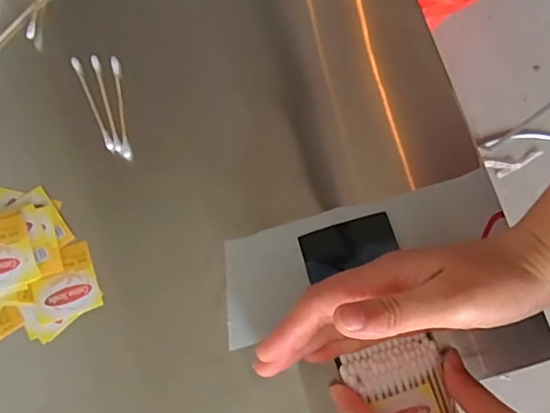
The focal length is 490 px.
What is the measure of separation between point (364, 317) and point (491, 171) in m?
0.677

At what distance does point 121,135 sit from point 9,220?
88mm

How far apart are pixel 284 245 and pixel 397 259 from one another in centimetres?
8.2

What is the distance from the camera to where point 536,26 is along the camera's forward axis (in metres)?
0.874

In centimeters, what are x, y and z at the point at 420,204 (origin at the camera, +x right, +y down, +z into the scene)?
(9.5, -0.1, 32.5)

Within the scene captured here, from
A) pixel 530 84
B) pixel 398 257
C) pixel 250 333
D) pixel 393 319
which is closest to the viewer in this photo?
pixel 393 319

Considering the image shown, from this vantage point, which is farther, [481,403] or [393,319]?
[481,403]

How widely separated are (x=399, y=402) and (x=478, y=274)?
0.315ft

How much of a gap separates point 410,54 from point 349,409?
9.73 inches

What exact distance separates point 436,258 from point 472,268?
0.017 metres

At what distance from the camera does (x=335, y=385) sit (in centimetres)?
29.4

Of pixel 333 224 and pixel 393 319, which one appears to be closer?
pixel 393 319

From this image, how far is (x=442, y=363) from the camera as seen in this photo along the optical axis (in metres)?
0.292

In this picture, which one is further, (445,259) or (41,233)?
(41,233)

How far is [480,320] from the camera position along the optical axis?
0.766 feet

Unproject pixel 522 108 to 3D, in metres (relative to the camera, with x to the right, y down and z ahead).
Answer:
(0.430, -0.170, 0.861)

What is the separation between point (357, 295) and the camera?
0.254 metres

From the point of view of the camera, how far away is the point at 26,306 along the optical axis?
1.003 feet

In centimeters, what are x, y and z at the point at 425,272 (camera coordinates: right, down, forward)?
(7.4, 3.2, 24.3)

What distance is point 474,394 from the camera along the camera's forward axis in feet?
0.894

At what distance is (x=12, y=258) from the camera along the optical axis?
1.008ft

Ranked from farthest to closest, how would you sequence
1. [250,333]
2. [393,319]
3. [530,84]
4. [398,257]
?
[530,84], [250,333], [398,257], [393,319]

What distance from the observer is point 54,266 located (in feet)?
1.018
